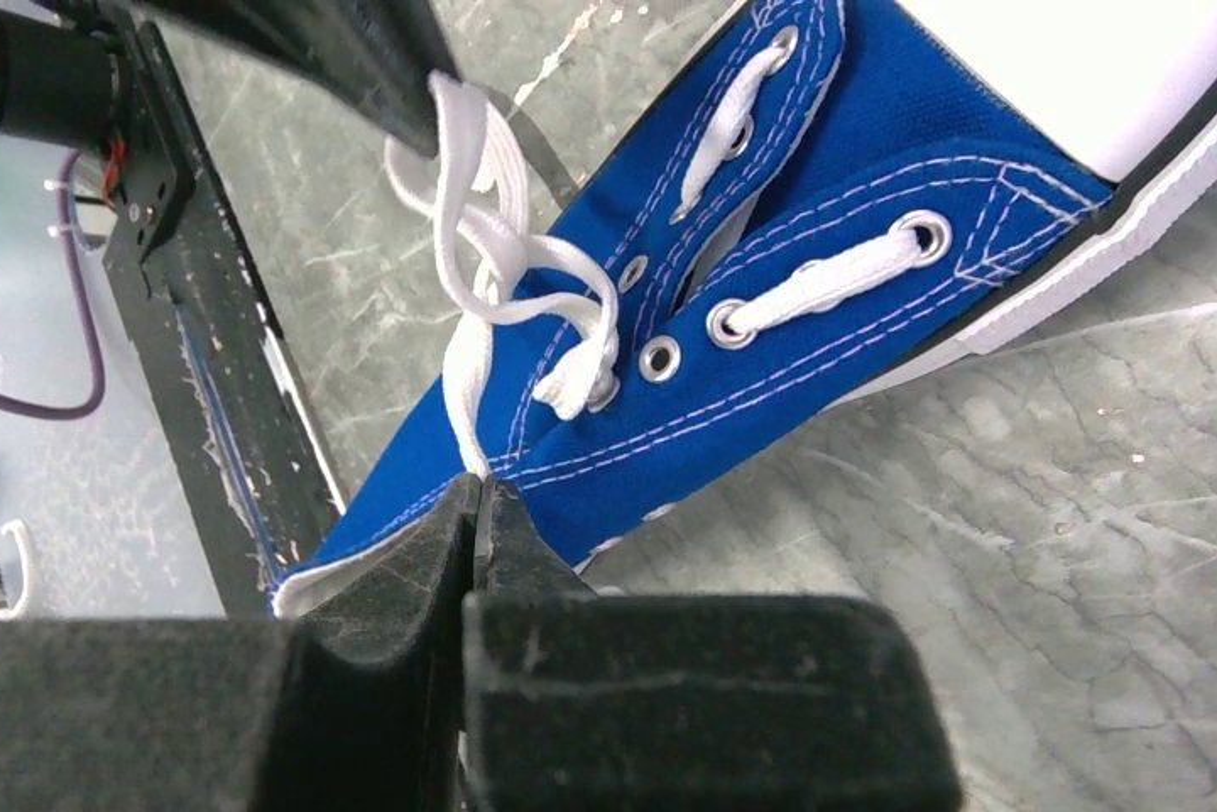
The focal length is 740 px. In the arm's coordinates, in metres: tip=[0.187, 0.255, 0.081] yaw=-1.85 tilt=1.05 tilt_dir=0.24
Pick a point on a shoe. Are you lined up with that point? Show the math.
Shoe: at (903, 164)
Going straight down, the gripper lands at: (668, 466)
Offset right in the picture ≈ 0.071 m
Offset up in the picture ≈ 0.058 m
Picture right, in the arm's axes = (cos(yaw), sin(yaw)) = (cos(-1.85), sin(-1.85)) = (-0.276, -0.961)
Picture up, in the arm's axes = (-sin(yaw), cos(yaw)) = (0.961, -0.276)
Move = offset right × picture right + offset up × picture up = 0.071 × (-0.276, -0.961) + 0.058 × (0.961, -0.276) = (0.036, -0.084) m
Target = tip + move = (0.187, 0.255) + (0.036, -0.084) = (0.223, 0.171) m
Distance to move = √(0.036² + (-0.084)²) = 0.091 m
Lined up (within 0.02 m)? 0.091 ≥ 0.02, so no
